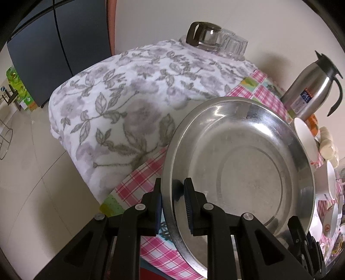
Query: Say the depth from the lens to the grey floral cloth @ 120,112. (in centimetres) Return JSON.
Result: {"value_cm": 21.5}
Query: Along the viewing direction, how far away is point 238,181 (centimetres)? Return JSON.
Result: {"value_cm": 14.1}
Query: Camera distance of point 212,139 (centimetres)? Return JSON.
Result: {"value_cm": 15.8}
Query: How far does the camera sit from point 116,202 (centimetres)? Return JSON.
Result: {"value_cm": 14.7}
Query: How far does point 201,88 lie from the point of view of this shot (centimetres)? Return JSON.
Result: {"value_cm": 26.7}
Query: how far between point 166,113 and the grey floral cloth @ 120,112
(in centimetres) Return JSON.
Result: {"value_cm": 8.1}
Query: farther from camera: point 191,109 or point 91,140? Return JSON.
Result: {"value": "point 191,109"}
